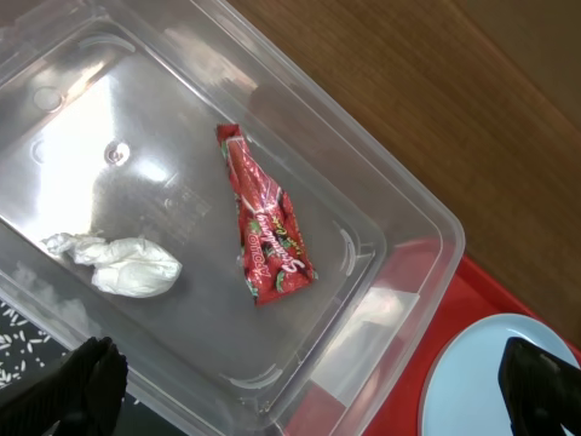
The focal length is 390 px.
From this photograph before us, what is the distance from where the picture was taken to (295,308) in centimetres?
30.7

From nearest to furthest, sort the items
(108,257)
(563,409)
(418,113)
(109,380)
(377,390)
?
(563,409) → (109,380) → (377,390) → (108,257) → (418,113)

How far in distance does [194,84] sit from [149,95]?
0.035 meters

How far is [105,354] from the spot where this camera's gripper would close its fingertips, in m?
0.047

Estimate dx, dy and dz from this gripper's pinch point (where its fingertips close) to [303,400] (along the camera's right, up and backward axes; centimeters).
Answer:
(0.5, -9.7, -18.7)

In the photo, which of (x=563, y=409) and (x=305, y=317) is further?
(x=305, y=317)

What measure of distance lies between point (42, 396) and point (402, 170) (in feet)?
0.691

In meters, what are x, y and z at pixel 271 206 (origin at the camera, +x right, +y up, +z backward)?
(-0.014, 0.009, -0.298)

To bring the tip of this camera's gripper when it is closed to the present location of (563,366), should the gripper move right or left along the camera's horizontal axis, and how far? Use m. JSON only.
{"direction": "right", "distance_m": 0.048}

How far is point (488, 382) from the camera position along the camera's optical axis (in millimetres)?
338

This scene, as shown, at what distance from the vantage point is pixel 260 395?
0.290m

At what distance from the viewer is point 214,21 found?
0.234 metres

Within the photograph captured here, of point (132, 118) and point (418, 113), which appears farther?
point (418, 113)

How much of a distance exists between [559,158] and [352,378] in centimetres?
36.0

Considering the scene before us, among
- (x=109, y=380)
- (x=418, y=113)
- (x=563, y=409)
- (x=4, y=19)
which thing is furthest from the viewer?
(x=418, y=113)

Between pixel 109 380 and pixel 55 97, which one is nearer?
pixel 109 380

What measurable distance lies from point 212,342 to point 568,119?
1.486 ft

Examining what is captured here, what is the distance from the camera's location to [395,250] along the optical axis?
1.034ft

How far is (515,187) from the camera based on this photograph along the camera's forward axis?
0.395m

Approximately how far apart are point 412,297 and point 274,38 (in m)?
0.253

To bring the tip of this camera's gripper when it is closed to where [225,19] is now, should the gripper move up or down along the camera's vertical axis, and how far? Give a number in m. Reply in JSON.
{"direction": "up", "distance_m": 0.150}

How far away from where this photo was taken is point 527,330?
0.348m

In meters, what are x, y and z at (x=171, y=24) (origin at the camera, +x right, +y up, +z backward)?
(-0.085, 0.138, -0.285)

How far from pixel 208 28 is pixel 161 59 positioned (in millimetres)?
80

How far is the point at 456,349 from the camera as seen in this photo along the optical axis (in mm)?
332

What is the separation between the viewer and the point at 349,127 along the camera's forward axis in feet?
0.776

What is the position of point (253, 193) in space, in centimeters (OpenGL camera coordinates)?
(-2.7, 1.8, -29.5)
